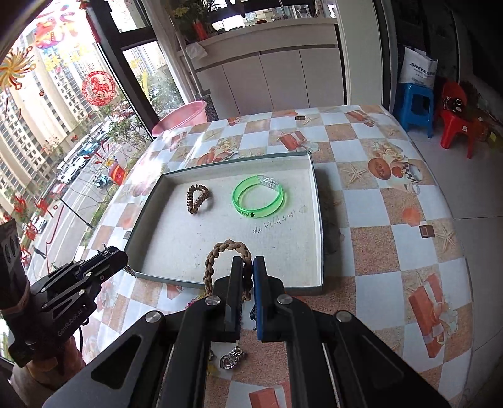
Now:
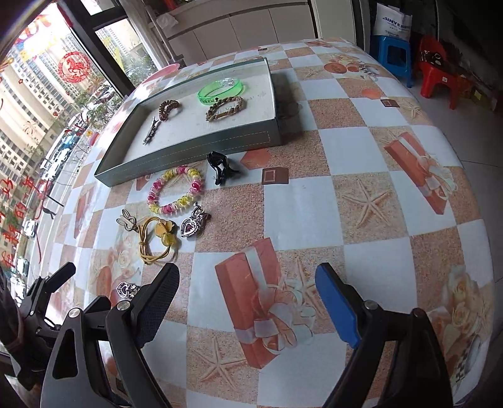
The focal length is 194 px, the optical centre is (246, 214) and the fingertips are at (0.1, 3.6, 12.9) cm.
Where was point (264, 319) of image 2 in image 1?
out of view
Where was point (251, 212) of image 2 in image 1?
[282, 359]
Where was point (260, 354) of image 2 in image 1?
out of view
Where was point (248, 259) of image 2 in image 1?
[276, 394]
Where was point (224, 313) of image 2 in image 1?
out of view
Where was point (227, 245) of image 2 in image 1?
[260, 381]
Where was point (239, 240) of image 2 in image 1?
[270, 379]
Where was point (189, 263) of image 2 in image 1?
[226, 387]
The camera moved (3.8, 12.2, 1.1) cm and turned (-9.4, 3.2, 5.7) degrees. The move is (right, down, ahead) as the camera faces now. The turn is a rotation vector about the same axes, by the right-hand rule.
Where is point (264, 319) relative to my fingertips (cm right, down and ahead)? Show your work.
In image 1: out of view, so can't triangulate
Estimated depth: about 12.8 cm
Right of the camera: about 1.3 cm
Down from the camera: about 7.7 cm
Offset = (right, down, depth) - fingertips = (1.3, 7.7, 12.8) - (0.1, 3.6, 12.9) = (1.2, 4.1, -0.1) cm
Would closing now pinch that exact spot? no
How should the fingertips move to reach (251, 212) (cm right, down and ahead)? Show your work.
In image 1: (282, 359)
Lens distortion: too large to triangulate
Estimated depth: about 17.1 cm
Right of the camera = (x - centre x) * depth / focal length = (251 - 246) * 17.1 / 194 = 0.4 cm
Down from the camera = (y - centre y) * depth / focal length = (212 - 214) * 17.1 / 194 = -0.2 cm
Offset = (right, down, depth) - fingertips = (0.4, -0.2, 17.1) - (0.1, 3.6, 12.9) = (0.3, -3.8, 4.2) cm
Would closing now pinch that exact spot? no
